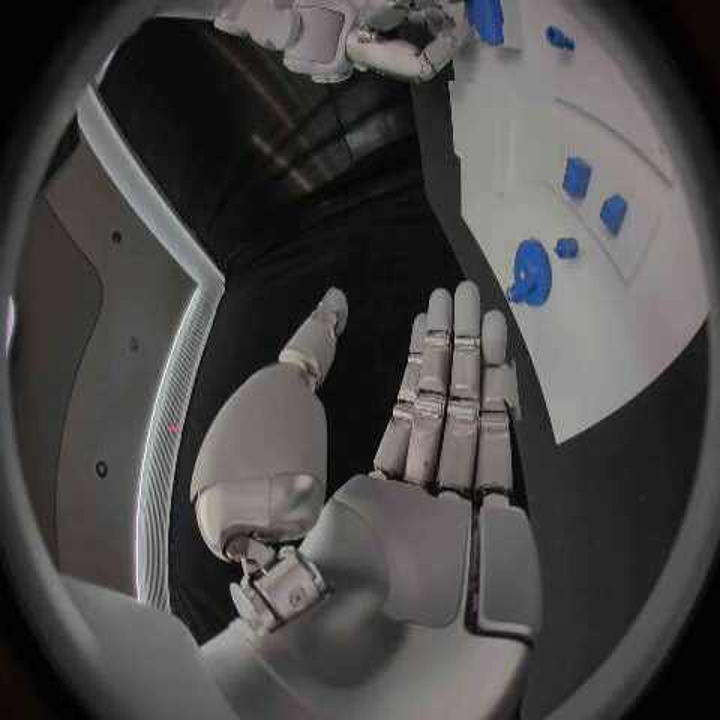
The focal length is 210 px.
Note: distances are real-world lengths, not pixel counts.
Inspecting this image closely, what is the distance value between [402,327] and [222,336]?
121.2 cm

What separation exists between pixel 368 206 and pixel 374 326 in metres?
0.73

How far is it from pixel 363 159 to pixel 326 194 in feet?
0.97

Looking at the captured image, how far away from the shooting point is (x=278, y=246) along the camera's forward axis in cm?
134.4

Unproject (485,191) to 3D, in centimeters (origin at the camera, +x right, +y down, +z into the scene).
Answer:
(16.9, -18.6, 21.6)

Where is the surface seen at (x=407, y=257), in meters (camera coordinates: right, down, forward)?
(0.197, -0.366, 0.861)

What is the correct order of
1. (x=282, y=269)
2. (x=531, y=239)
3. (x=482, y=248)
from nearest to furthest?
(x=531, y=239), (x=482, y=248), (x=282, y=269)

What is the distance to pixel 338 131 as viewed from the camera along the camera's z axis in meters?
0.79

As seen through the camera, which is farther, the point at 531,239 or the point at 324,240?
the point at 324,240

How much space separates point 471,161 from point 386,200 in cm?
101.0

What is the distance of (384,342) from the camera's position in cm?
74.6

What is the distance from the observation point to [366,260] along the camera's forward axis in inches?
37.08

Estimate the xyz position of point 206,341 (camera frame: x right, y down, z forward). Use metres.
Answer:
(-1.196, -0.111, 1.286)

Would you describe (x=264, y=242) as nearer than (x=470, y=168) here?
No

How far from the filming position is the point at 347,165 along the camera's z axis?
95.0 cm

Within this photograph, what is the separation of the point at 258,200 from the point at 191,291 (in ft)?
2.54

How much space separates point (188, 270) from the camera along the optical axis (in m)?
1.19

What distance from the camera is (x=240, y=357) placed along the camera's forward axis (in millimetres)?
1042

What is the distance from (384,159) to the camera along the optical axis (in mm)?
912

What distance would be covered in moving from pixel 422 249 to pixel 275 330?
2.588 feet

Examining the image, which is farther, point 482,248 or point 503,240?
point 482,248

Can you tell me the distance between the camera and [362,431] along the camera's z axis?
655 mm

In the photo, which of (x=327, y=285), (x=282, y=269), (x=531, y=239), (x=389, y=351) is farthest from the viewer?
(x=282, y=269)
